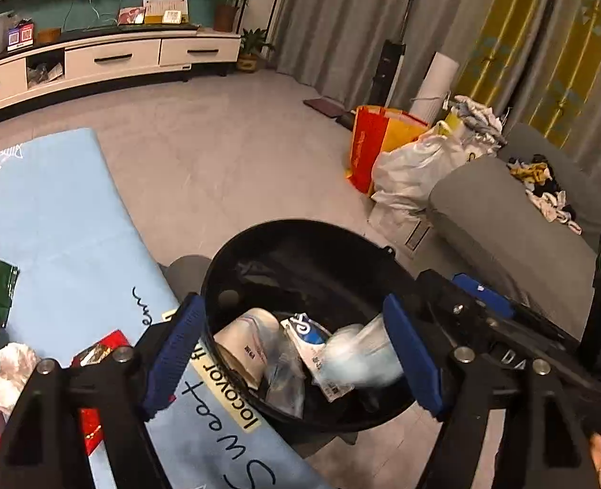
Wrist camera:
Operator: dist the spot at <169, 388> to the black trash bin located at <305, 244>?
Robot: 26.7 centimetres.
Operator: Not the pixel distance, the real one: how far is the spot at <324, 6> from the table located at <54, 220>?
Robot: 237.5 centimetres.
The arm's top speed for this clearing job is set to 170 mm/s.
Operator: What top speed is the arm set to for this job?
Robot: The arm's top speed is set to 170 mm/s.
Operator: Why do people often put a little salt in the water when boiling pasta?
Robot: The salt seasons the pasta as it cooks.
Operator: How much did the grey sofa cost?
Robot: Can't tell from the photo.
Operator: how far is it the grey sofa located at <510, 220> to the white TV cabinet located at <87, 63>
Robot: 196.3 centimetres.
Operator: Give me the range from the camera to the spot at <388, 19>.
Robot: 146.1 centimetres.
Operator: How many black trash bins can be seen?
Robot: There is one black trash bin.
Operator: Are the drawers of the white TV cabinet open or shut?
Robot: The drawers are shut.
